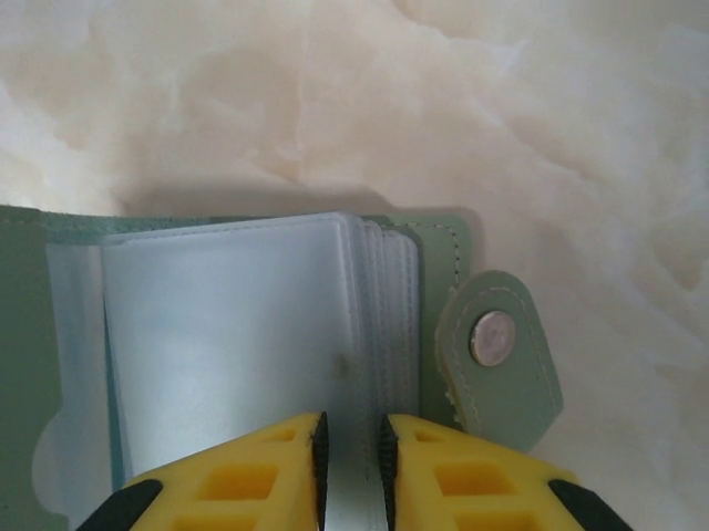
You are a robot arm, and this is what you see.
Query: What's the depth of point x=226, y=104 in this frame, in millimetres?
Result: Close to 101 mm.
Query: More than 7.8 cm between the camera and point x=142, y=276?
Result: Yes
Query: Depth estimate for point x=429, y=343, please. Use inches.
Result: About 4 in from the camera.
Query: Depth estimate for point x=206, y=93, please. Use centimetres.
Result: The camera is 10 cm from point x=206, y=93.
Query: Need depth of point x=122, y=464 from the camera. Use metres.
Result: 0.11 m, roughly.
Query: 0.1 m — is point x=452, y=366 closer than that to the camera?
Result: Yes
